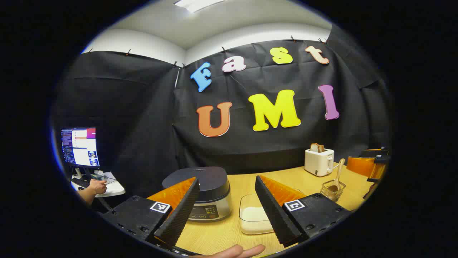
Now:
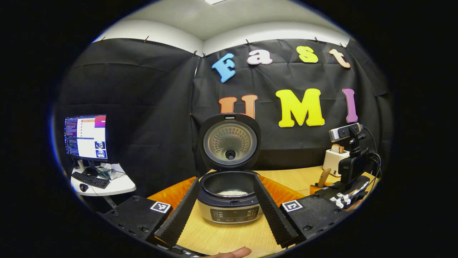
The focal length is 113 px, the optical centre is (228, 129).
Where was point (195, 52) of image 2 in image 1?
[175, 63]
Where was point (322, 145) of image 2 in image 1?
[300, 145]
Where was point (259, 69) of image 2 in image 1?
[233, 76]
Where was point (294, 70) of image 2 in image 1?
[267, 74]
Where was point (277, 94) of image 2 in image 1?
[249, 99]
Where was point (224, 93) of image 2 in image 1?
[202, 102]
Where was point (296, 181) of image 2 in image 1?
hidden
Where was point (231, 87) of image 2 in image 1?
[207, 96]
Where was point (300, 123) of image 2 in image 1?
[275, 125]
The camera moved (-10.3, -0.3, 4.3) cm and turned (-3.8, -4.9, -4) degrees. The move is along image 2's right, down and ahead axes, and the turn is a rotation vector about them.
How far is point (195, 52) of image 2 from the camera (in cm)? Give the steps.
Match in image 1: (175, 63)
Lens distortion: too large to triangulate
Depth ≈ 99.5 cm
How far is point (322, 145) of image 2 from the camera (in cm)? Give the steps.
Match in image 1: (300, 145)
Lens distortion: too large to triangulate
Depth ≈ 57.6 cm
